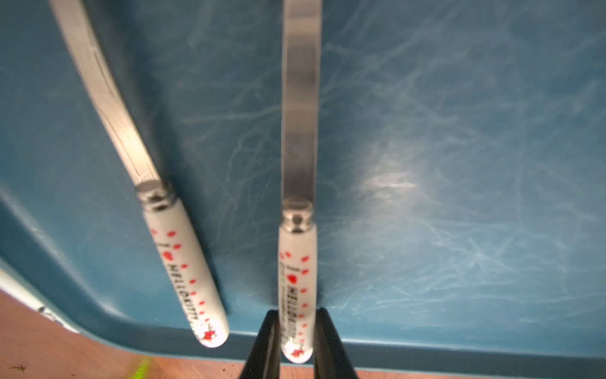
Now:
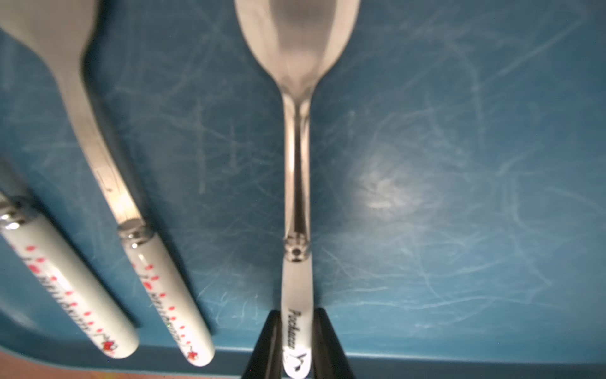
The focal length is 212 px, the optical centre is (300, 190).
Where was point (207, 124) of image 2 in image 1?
[419, 90]
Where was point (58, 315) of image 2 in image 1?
[148, 299]
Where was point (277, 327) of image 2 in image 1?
on the gripper
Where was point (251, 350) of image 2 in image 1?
hidden
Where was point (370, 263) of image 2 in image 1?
[516, 256]
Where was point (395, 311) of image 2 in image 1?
[513, 305]
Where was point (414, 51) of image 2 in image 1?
out of view
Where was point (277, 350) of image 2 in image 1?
on the gripper
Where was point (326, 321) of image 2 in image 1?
on the gripper
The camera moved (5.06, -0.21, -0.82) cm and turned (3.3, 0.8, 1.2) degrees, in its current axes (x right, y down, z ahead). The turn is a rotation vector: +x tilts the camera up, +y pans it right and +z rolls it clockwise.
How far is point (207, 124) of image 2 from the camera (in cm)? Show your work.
Same point in image 1: (419, 90)
Lens distortion: small
Corrected for the turn = (419, 90) rotated by (-3.3, -0.8, -1.2) degrees = (410, 103)
Parallax in x = 410 − 207 = 203 px
Pixels from centre = 410 − 300 = 110 px
Depth = (focal length × move right − pixels from centre × move ahead) ÷ parallax = (212 × 5.06 − 110 × (-0.82)) ÷ 203 = (1072.72 − (-90.2)) ÷ 203 = 1162.92 ÷ 203 = 5.7 cm
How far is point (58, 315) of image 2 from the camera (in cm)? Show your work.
Same point in image 1: (148, 299)
Lens distortion: small, but non-square pixels can throw off triangulation
Depth by eye ≈ 11.2 cm
